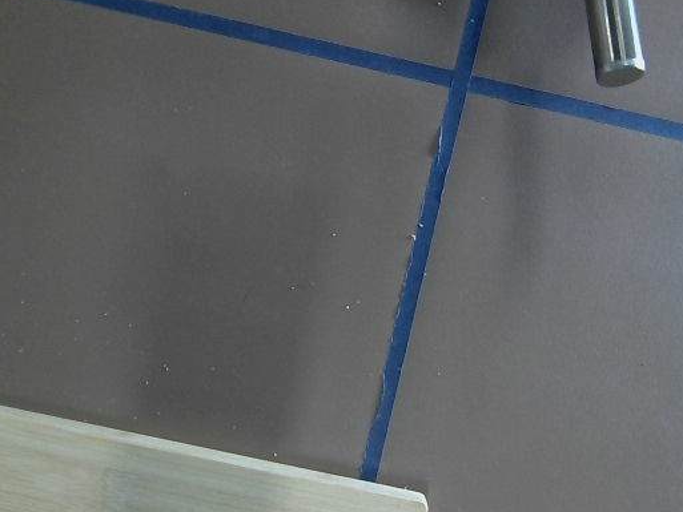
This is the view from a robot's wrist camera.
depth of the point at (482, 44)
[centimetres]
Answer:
36.2 centimetres.
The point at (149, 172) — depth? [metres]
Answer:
0.371 metres or so.
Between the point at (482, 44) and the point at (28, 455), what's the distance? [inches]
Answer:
About 13.9 inches apart.
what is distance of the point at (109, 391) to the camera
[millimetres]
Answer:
The depth is 370 millimetres.
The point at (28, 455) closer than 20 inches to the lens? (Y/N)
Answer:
Y
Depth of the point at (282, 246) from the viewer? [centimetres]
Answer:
The point at (282, 246) sits about 36.6 centimetres away.
